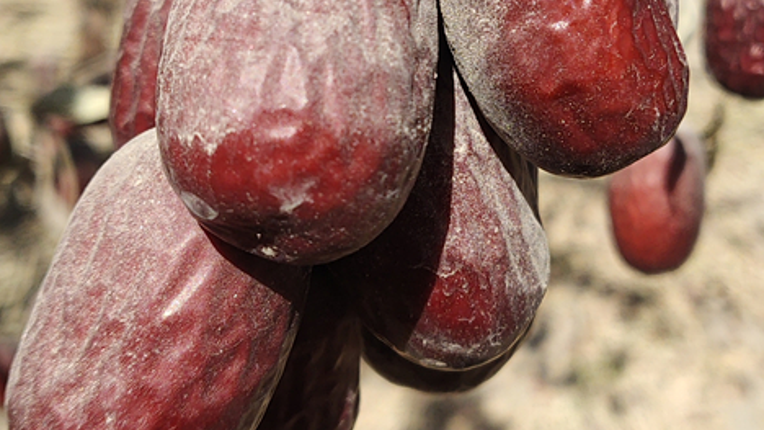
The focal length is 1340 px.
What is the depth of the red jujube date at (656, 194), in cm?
30.6
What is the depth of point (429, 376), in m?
0.194
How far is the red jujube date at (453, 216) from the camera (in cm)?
16.5
